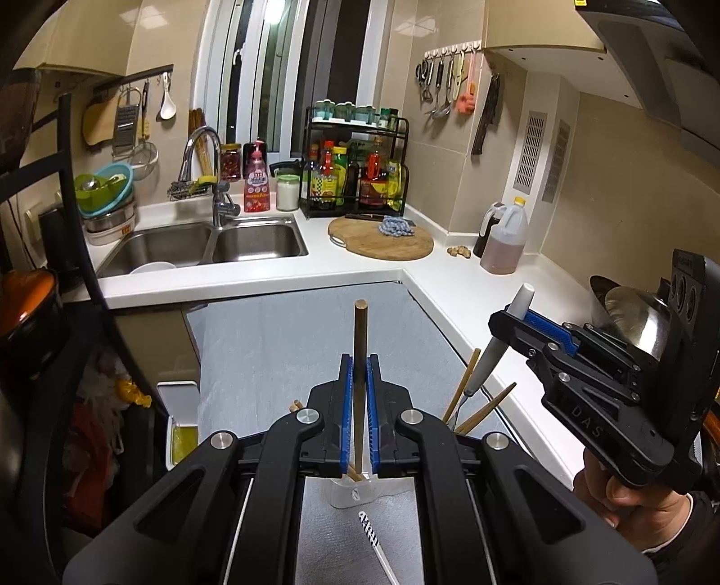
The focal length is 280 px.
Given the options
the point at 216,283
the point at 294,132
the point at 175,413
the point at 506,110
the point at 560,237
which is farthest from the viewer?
the point at 294,132

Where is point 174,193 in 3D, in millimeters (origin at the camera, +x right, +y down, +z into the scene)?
(-642, -343, 753)

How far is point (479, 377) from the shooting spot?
20.8 cm

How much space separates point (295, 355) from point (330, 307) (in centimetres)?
16.6

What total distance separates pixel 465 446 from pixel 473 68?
947 millimetres

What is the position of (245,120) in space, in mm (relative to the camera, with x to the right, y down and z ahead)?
(-486, -726, 928)

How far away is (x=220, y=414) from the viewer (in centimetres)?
37.9

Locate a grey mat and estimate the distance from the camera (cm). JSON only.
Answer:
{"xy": [269, 341], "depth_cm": 52.9}

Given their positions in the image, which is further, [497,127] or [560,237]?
[560,237]

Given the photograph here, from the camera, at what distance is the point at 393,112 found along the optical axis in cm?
93.3

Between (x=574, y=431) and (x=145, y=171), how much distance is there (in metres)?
1.273

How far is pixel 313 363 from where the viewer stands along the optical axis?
499 millimetres

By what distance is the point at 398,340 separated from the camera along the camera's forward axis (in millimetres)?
573

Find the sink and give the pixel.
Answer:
[207,245]

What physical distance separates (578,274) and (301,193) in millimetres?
1090

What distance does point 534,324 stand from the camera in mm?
159

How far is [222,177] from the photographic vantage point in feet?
3.103

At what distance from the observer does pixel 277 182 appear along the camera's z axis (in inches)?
39.25

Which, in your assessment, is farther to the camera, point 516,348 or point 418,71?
point 418,71
